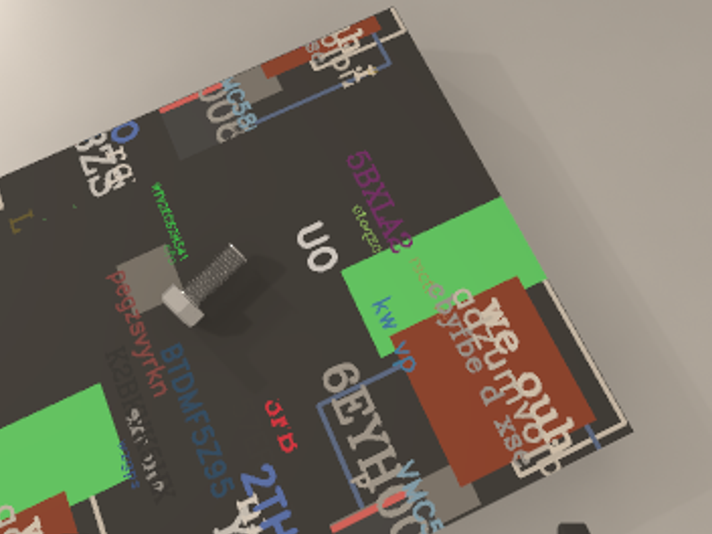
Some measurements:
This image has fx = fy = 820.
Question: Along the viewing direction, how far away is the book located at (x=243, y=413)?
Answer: 24.5 cm from the camera.

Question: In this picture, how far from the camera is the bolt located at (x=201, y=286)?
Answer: It's roughly 24.9 cm from the lens.

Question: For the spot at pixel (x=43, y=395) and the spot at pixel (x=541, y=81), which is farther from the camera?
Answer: My answer is the spot at pixel (x=541, y=81).

